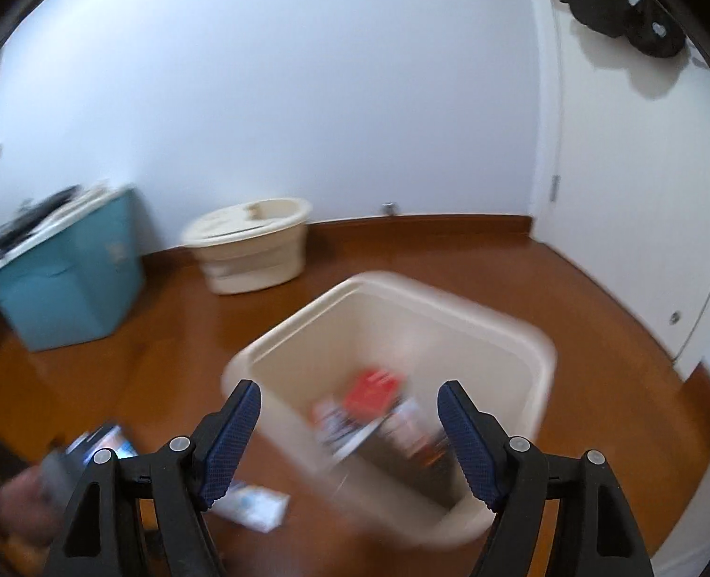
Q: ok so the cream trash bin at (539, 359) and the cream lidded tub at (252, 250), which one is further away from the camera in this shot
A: cream lidded tub
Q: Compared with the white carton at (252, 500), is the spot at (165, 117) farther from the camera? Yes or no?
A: Yes.
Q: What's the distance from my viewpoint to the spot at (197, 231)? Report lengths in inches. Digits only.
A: 27.8
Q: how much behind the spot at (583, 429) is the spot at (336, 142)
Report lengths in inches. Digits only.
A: 20.6
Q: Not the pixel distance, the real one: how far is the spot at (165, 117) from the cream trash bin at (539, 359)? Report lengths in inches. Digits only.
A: 44.9
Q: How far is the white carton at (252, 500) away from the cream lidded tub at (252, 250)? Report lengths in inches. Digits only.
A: 22.2
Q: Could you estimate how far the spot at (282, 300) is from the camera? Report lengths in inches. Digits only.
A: 29.6
